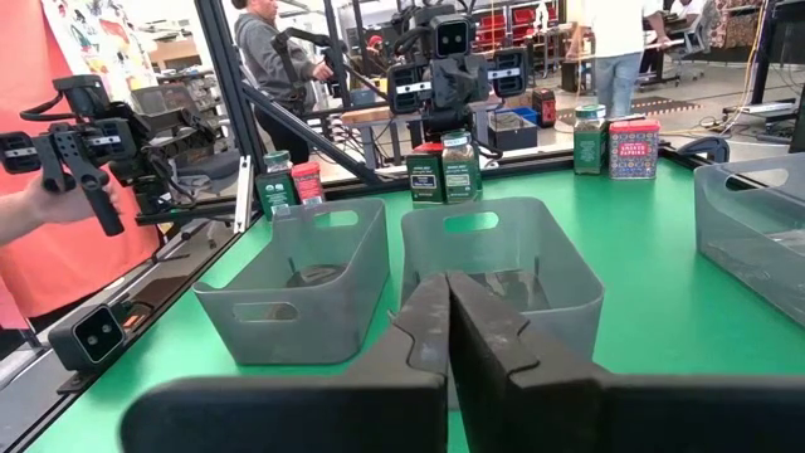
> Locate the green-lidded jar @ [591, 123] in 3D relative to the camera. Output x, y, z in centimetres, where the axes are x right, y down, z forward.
31.2, -16.6, 66.2
